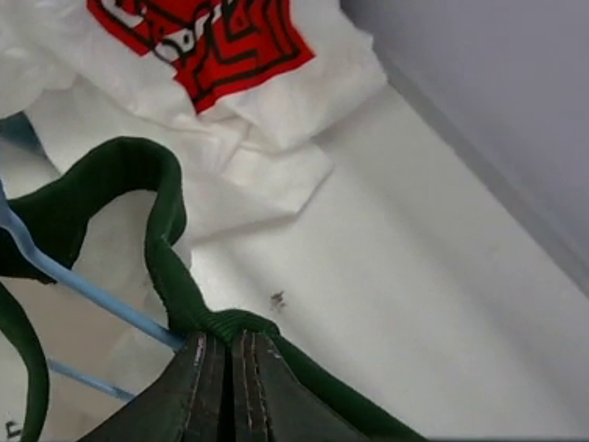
### checking depth order, the spot at pixel (x=450, y=135) or the spot at pixel (x=517, y=420) nearer the camera? Reply in plain English.
Of the spot at pixel (x=517, y=420) and the spot at pixel (x=450, y=135), the one nearer the lens is the spot at pixel (x=517, y=420).

### How far is the spot at pixel (x=138, y=436) from me, looking through this camera? Reply in plain English.
The depth at the spot at pixel (x=138, y=436) is 78 mm.

### I want to know how far the spot at pixel (x=385, y=316) is from the camera. Reply in plain English.
The camera sees the spot at pixel (x=385, y=316) at a depth of 591 mm.

### I need to know: is the spot at pixel (x=285, y=139) over 400 mm from the camera?
Yes.

### depth from camera for the spot at pixel (x=274, y=106)
Reply in plain English.
From the lens, the spot at pixel (x=274, y=106) is about 603 mm away.

### The spot at pixel (x=146, y=88) is how far from the spot at pixel (x=517, y=420)? Reply in plain English.
Measured point to point, the spot at pixel (x=517, y=420) and the spot at pixel (x=146, y=88) are 454 mm apart.

### What distance is there between the spot at pixel (x=285, y=139) and the spot at pixel (x=274, y=106)? Reply in plain English.
Straight-line distance, the spot at pixel (x=285, y=139) to the spot at pixel (x=274, y=106): 34 mm.

### Let me know the depth of the spot at pixel (x=146, y=88). Reply in plain English.
The range from the camera to the spot at pixel (x=146, y=88) is 549 mm.

